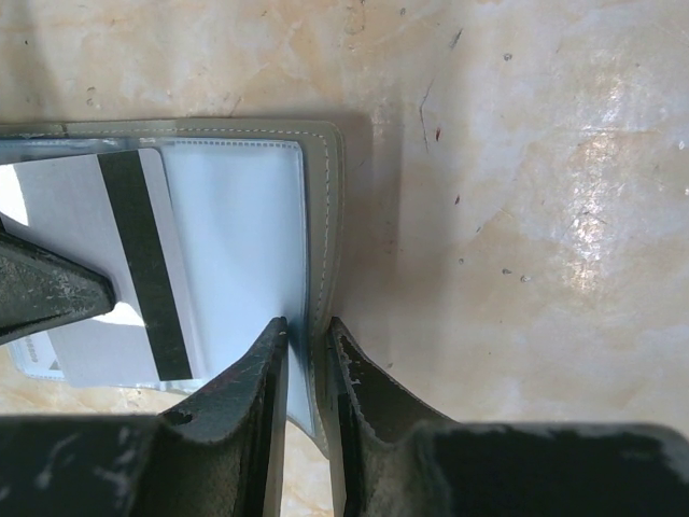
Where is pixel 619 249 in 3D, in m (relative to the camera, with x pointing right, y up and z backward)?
(0.072, 0.002, -0.125)

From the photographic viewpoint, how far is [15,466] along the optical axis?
3.0 cm

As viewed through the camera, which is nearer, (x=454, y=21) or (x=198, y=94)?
(x=454, y=21)

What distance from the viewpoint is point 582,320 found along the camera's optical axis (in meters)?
0.13

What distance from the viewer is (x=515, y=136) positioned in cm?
12.2

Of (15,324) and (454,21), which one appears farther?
(15,324)

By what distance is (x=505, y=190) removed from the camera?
12.7cm

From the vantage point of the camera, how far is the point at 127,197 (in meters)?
0.15

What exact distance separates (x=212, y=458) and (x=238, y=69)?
11.7cm

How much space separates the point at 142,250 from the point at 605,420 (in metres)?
0.16

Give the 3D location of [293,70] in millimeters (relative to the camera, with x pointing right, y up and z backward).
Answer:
(-14, 52, -129)

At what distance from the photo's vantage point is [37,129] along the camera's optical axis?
0.503ft

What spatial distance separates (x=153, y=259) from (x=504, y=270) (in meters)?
0.11

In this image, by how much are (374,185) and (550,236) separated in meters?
0.05

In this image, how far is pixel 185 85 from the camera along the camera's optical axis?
13.7cm

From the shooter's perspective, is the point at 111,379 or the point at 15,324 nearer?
the point at 15,324

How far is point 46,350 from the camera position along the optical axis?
17.4 cm

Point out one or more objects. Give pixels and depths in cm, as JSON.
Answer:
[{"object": "silver credit card", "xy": [73, 210], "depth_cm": 14.9}]
